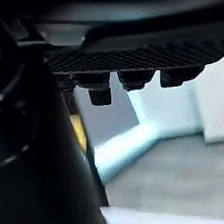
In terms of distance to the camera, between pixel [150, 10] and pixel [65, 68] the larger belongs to pixel [65, 68].
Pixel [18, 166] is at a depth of 0.060 meters.
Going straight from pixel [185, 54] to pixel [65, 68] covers 0.029 meters.
